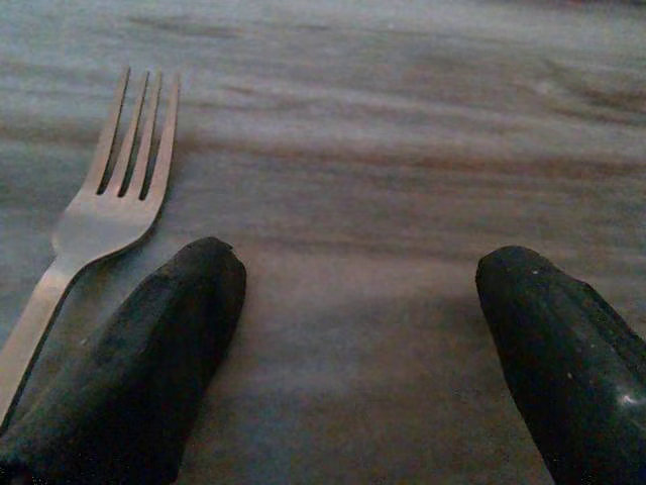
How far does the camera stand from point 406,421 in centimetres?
8.9

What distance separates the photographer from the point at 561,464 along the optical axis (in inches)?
2.62

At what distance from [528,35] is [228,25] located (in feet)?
0.461

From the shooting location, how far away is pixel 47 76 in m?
0.140

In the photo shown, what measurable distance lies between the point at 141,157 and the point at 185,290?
0.067 meters

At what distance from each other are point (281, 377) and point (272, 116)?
0.285 ft

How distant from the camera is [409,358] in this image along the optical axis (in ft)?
0.320

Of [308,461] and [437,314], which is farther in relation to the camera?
[437,314]

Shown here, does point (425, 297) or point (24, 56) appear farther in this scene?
point (24, 56)

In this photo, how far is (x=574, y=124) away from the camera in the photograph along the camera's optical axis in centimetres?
16.0

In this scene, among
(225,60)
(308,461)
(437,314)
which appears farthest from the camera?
(225,60)

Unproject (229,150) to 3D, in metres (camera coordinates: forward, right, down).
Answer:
(0.128, -0.029, -0.027)

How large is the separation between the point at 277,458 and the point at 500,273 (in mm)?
61

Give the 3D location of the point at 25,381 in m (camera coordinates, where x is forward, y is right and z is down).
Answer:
(0.077, -0.057, 0.028)

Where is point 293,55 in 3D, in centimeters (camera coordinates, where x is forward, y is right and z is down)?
(16.2, -1.2, -7.2)

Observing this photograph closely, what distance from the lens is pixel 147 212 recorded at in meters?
0.110

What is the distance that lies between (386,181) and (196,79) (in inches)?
3.09

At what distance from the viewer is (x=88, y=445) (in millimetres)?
51

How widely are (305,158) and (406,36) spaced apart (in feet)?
0.302

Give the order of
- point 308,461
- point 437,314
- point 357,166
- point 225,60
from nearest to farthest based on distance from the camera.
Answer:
point 308,461, point 437,314, point 357,166, point 225,60

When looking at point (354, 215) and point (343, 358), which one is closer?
point (343, 358)

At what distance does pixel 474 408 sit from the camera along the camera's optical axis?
0.092 metres

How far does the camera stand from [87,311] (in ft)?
0.316
